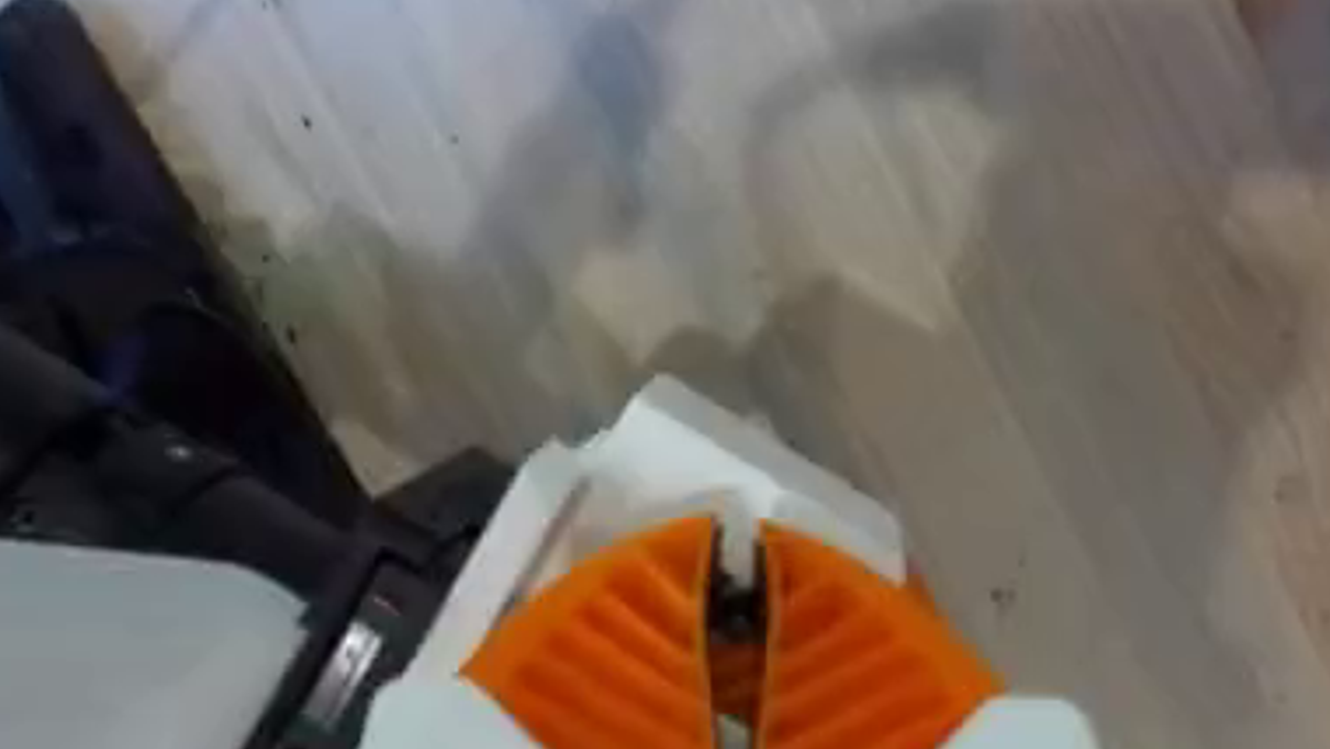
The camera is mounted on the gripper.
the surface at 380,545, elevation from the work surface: 0.19 meters
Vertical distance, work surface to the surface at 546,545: 0.19 meters
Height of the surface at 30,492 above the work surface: 0.19 meters
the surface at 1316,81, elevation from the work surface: 0.00 meters
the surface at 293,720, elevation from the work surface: 0.20 meters
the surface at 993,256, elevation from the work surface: 0.00 meters
